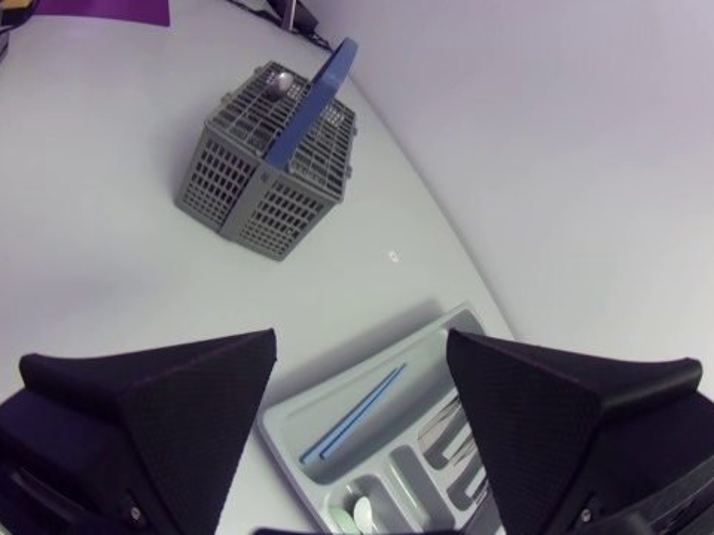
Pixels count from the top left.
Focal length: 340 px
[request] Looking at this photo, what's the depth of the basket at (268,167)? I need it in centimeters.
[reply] 27.6 centimeters from the camera.
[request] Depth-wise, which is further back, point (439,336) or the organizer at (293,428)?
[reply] That's point (439,336).
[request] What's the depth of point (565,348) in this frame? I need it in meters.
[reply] Looks like 0.599 meters.
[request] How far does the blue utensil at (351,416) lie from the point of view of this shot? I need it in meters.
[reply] It's 0.325 meters away.
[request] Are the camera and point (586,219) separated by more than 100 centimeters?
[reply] no
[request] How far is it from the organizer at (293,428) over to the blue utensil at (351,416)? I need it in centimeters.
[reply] ~6.6 centimeters
